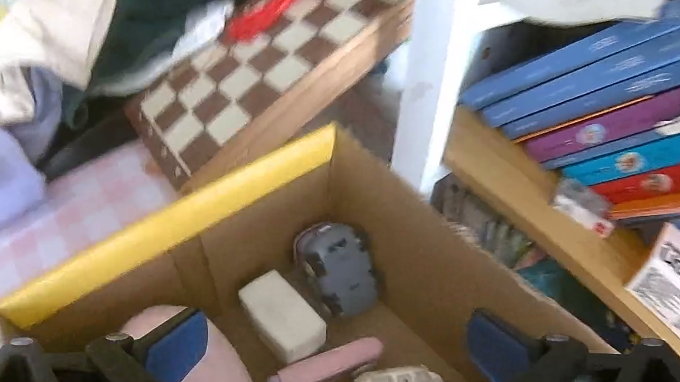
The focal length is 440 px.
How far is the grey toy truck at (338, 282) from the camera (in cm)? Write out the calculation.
Physical span ≈ 6.6 cm
Edge pixels: (321, 222), (349, 317)
Apparent span = √((349 - 321)² + (317 - 222)²) = 99 px
Depth = focal length × physical span / apparent span = 440 × 6.6 / 99 = 29.3 cm
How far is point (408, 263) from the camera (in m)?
0.252
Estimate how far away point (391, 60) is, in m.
0.411
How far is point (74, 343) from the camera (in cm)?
20.1
